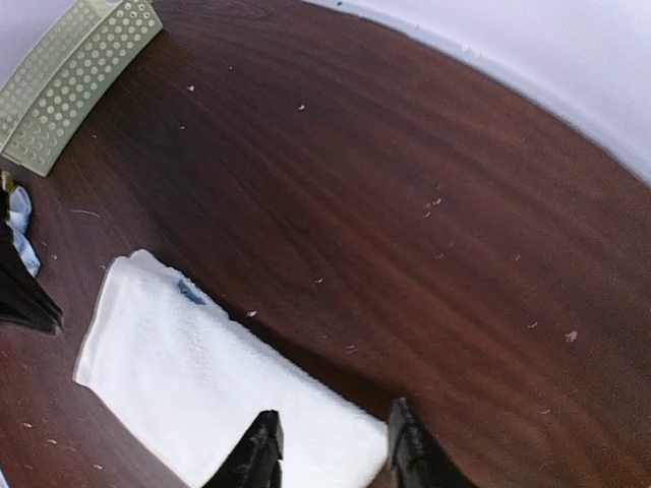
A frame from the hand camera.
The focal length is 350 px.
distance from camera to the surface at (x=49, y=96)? ~289 mm
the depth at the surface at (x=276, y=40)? ~329 mm
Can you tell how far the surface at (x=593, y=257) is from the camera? ~204 mm
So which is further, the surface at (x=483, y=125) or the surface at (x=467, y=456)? the surface at (x=483, y=125)
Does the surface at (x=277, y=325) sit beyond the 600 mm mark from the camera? nope
